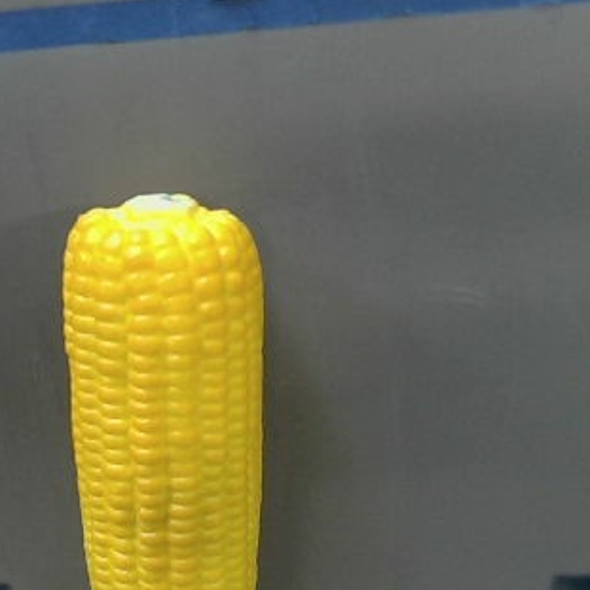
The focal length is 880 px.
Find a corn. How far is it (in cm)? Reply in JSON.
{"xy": [160, 281], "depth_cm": 19.4}
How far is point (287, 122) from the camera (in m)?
0.23
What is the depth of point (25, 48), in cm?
22.4
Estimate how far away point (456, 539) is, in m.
0.27
